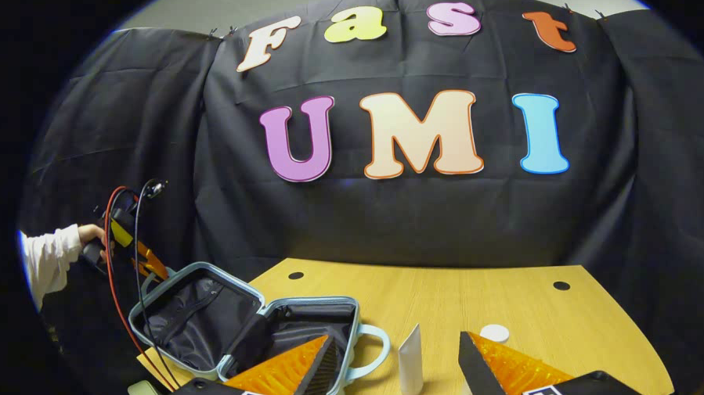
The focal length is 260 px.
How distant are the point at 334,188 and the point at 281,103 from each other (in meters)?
0.425

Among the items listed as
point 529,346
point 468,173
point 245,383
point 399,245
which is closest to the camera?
point 245,383

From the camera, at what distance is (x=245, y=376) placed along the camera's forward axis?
0.264ft

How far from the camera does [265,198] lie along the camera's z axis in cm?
94.4

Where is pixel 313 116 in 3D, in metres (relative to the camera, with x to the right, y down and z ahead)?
(-0.135, -0.307, 0.794)

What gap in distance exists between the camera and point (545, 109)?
58.0 cm

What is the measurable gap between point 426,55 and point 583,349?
104.2 centimetres

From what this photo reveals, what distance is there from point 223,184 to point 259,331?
77.0 centimetres

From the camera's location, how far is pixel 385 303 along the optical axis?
613 millimetres

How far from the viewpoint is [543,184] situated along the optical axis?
619 mm

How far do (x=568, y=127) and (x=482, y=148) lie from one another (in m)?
0.331

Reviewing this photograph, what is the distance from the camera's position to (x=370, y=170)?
31.10 inches

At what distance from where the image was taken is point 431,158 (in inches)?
28.77

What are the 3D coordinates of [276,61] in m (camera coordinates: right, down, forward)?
(-0.331, -0.637, 0.846)

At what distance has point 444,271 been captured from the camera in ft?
2.475

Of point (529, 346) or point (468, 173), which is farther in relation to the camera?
point (468, 173)

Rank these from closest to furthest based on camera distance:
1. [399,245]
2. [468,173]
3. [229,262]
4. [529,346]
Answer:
[529,346]
[468,173]
[399,245]
[229,262]

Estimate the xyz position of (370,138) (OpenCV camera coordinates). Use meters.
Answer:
(0.054, -0.216, 0.777)

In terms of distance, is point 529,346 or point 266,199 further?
point 266,199

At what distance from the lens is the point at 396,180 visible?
2.534 ft

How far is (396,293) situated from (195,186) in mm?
1018

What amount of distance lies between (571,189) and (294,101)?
1013mm

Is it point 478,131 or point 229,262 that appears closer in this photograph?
point 478,131
